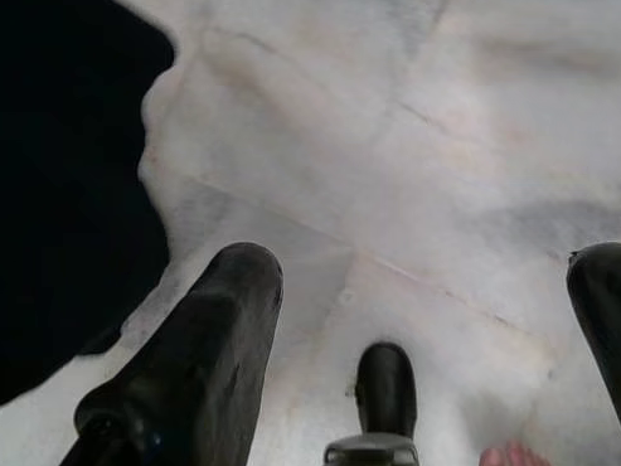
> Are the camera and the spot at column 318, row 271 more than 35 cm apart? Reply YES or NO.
YES
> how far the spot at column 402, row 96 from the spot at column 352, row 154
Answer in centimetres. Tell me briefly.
approx 9.5 cm
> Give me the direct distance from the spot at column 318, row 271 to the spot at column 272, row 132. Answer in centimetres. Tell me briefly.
Approximately 18.7 cm.
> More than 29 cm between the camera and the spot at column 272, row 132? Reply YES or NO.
YES
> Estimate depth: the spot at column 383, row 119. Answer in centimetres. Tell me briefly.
Estimated at 62.8 cm.
